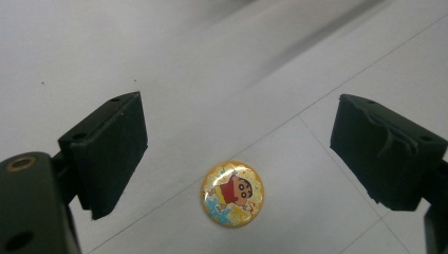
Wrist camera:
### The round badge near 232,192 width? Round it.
About 4 cm, judging by the image.

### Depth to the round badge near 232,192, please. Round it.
Roughly 16 cm from the viewpoint.

